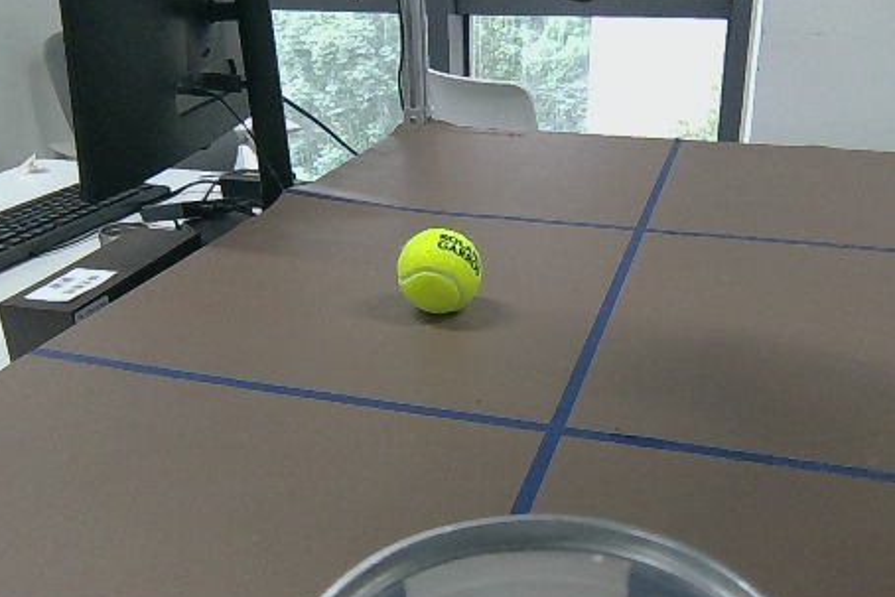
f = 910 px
**Question:** width check, the ball vs 4cm: is it wider
**Answer:** yes

